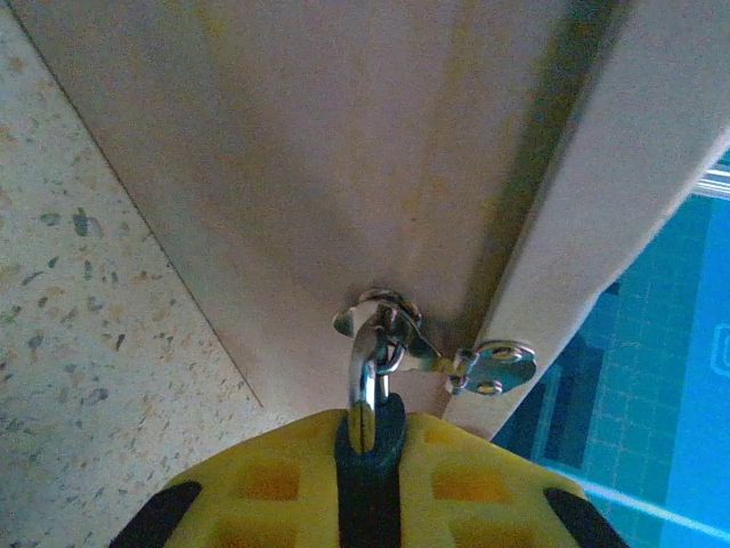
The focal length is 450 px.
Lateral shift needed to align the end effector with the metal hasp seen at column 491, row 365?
0.021 m to the right
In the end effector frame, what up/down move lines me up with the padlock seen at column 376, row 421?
0.015 m up
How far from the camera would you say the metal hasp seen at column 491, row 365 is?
Roughly 0.077 m
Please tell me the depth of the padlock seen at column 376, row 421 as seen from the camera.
Roughly 0.076 m
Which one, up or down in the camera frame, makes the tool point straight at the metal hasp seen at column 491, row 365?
Up
